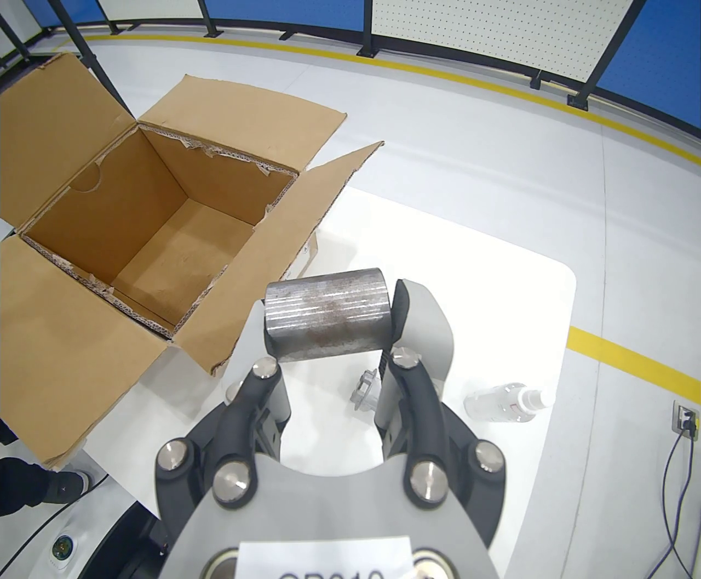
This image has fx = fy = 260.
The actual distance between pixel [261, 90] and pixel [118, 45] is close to 342.4 cm.
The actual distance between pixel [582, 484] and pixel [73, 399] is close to 122.9 cm.
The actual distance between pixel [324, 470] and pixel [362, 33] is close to 258.6 cm.
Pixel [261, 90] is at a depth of 38.5 cm.
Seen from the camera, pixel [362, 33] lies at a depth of 181.4 cm.
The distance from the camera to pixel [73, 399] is 20.7 cm.
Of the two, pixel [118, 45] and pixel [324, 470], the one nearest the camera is pixel [324, 470].
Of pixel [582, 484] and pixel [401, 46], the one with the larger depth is pixel [401, 46].
